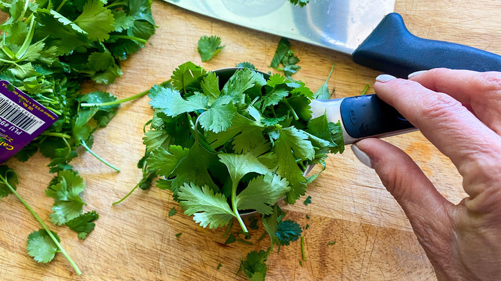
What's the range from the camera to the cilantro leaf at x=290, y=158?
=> 22.5 centimeters
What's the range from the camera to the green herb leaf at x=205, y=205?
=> 22.7 centimeters
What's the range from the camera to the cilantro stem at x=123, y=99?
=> 30.6 centimeters
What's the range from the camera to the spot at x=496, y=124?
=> 21.6 centimeters
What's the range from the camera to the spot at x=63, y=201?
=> 29.4 centimeters
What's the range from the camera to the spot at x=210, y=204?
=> 22.7 centimeters
